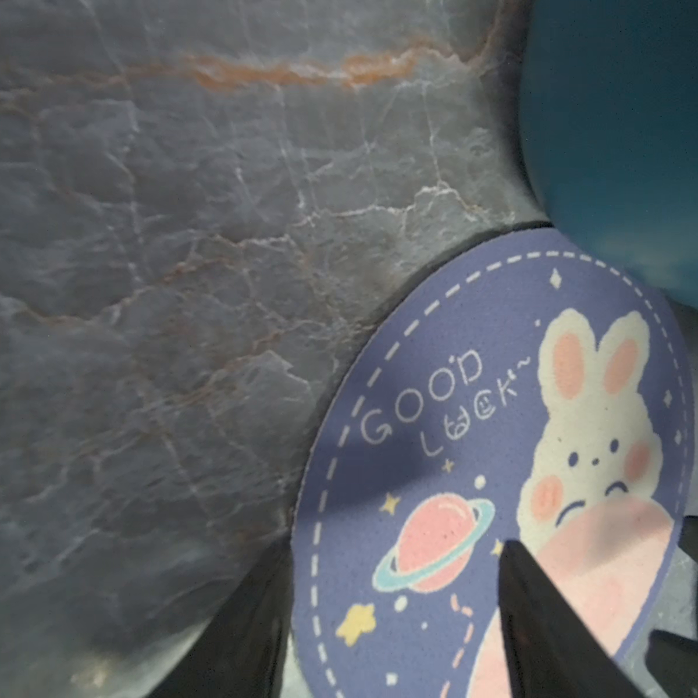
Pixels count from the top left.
Checking the purple bunny coaster @ (477, 423) against the teal storage box @ (669, 151), the one nearer my gripper is the purple bunny coaster.
